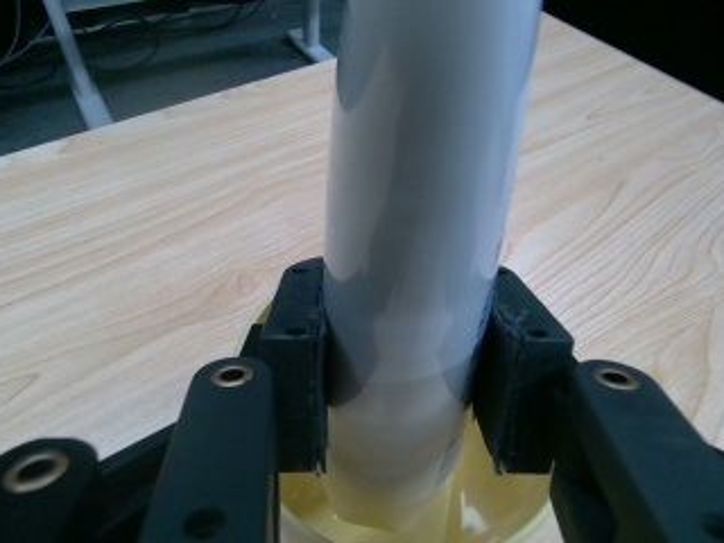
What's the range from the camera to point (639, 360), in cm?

24.9 centimeters

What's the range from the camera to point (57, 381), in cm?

21.8 centimeters

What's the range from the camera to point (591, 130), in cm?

37.9 centimeters

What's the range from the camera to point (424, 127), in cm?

6.1 centimeters

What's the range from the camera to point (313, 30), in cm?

165.2 centimeters

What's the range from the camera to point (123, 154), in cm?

31.9 centimeters

